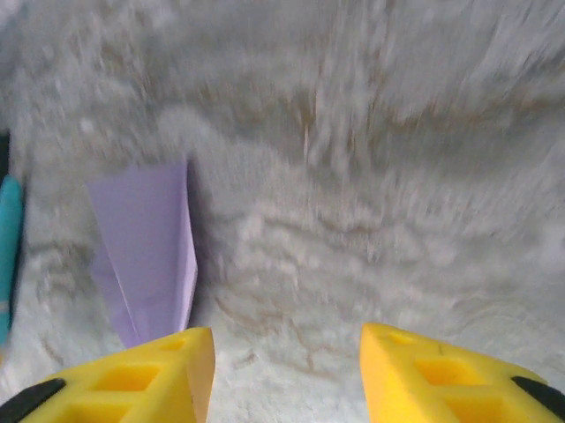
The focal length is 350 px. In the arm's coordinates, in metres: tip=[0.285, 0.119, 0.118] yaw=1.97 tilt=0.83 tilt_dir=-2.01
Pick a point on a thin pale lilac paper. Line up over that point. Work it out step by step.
Thin pale lilac paper: at (154, 306)
Where the gripper would land: (408, 300)
Offset right in the picture ≈ -0.209 m
Offset up in the picture ≈ -0.014 m
Picture right, in the arm's axes = (cos(yaw), sin(yaw)) = (cos(1.97), sin(1.97)) = (-0.389, 0.921)
Picture up, in the arm's axes = (-sin(yaw), cos(yaw)) = (-0.921, -0.389)
Move = offset right · picture right + offset up · picture up = -0.209 · (-0.389, 0.921) + (-0.014) · (-0.921, -0.389) = (0.094, -0.187) m
New position = tip + move = (0.285, 0.119) + (0.094, -0.187) = (0.379, -0.068) m
Distance to move = √(0.094² + (-0.187)²) = 0.209 m
Lined up to begin with (within 0.02 m)? 0.209 ≥ 0.02, so no
